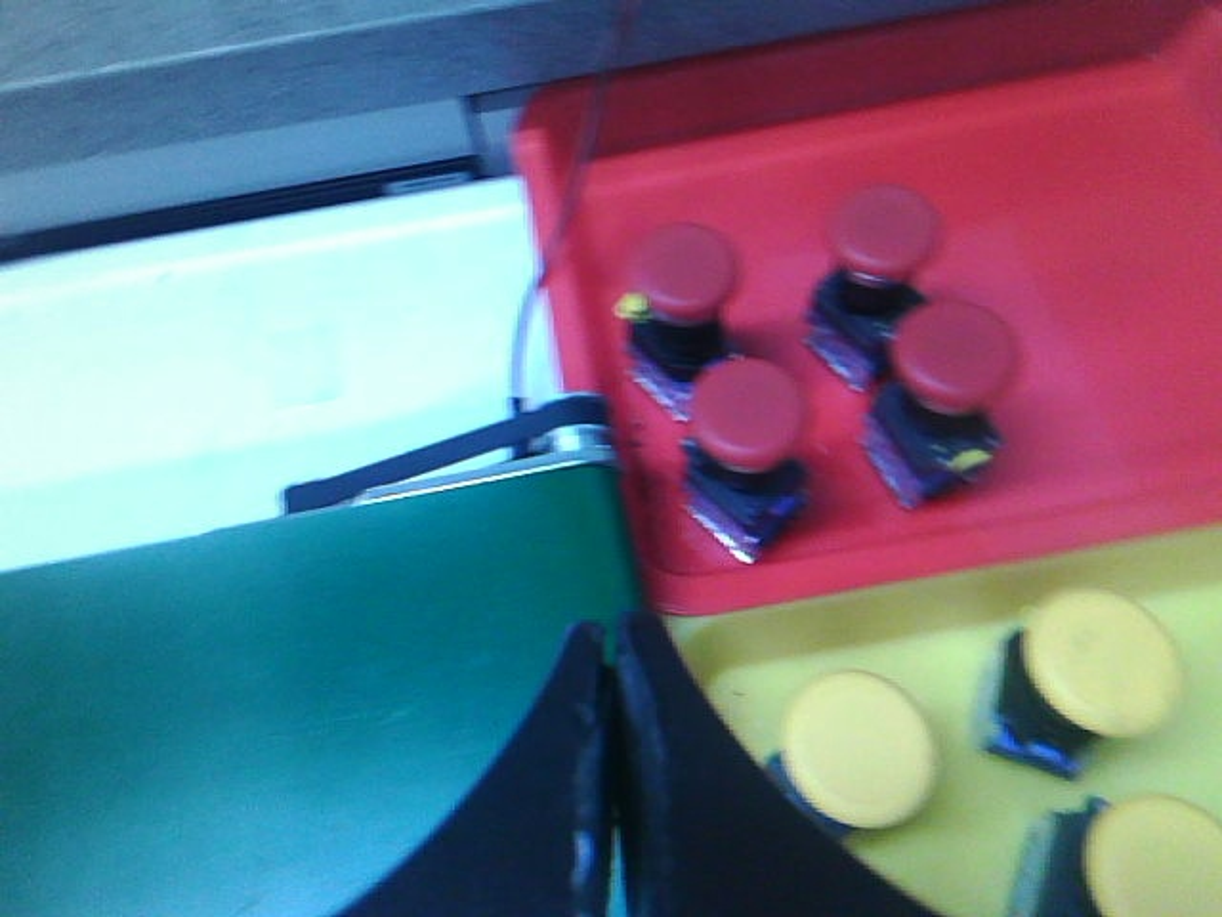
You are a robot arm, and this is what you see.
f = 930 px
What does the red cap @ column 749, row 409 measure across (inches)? about 1.4 inches
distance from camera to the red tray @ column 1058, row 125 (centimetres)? about 42.6 centimetres
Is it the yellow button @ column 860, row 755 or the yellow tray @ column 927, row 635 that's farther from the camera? the yellow tray
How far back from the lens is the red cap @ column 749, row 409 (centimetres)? about 28.3 centimetres
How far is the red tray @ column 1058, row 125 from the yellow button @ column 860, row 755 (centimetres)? about 32.4 centimetres
